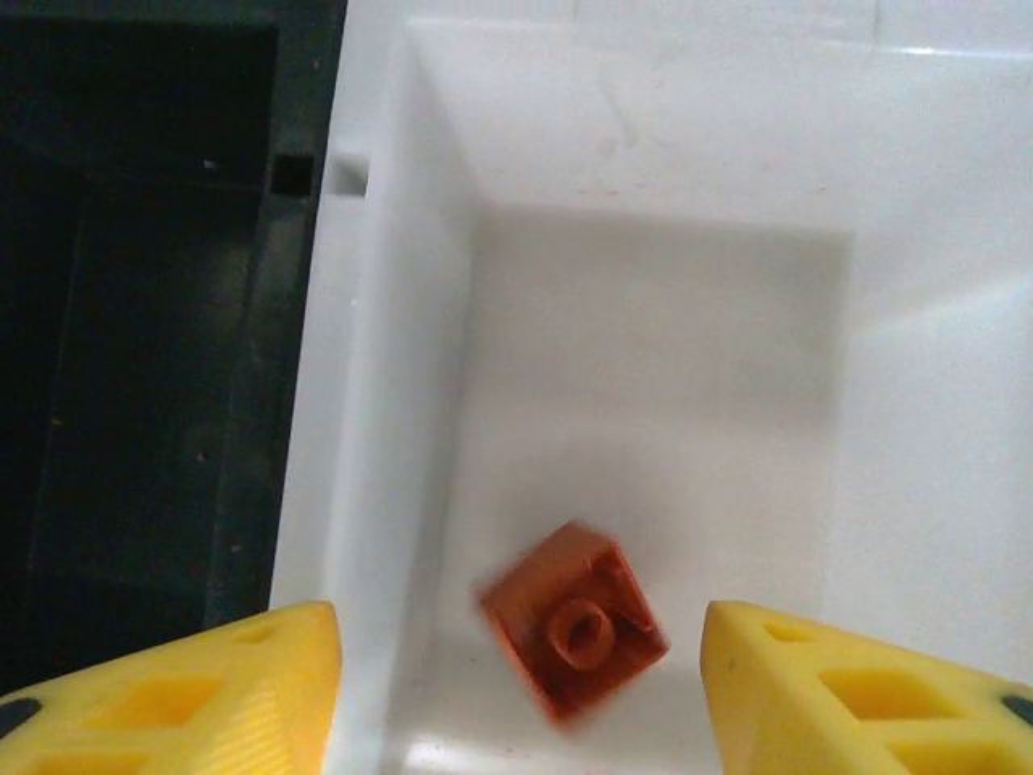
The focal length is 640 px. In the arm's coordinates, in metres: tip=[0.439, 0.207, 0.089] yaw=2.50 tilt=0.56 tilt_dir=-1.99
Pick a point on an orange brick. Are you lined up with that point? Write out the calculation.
Orange brick: pixel (572, 636)
Where the gripper would land: (552, 564)
Error right in the picture ≈ 0.006 m
Error up in the picture ≈ -0.016 m
Picture right, in the arm's axes = (cos(yaw), sin(yaw)) = (cos(2.50), sin(2.50)) = (-0.801, 0.598)
Picture up, in the arm's axes = (-sin(yaw), cos(yaw)) = (-0.598, -0.801)
Move = error right × picture right + error up × picture up = 0.006 × (-0.801, 0.598) + (-0.016) × (-0.598, -0.801) = (0.005, 0.016) m
Target = tip + move = (0.439, 0.207) + (0.005, 0.016) = (0.444, 0.223) m
Length of the move = √(0.005² + 0.016²) = 0.017 m
Lined up (within 0.02 m)? 0.017 < 0.02, so yes
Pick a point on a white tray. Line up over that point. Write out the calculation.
White tray: pixel (646, 323)
Where the gripper would land: (552, 564)
Error right in the picture ≈ 0.025 m
Error up in the picture ≈ 0.061 m
Picture right, in the arm's axes = (cos(yaw), sin(yaw)) = (cos(2.50), sin(2.50)) = (-0.801, 0.598)
Picture up, in the arm's axes = (-sin(yaw), cos(yaw)) = (-0.598, -0.801)
Move = error right × picture right + error up × picture up = 0.025 × (-0.801, 0.598) + 0.061 × (-0.598, -0.801) = (-0.057, -0.034) m
Target = tip + move = (0.439, 0.207) + (-0.057, -0.034) = (0.382, 0.173) m
Length of the move = √((-0.057)² + (-0.034)²) = 0.066 m
Lined up before the move (within 0.02 m)? 0.066 ≥ 0.02, so no
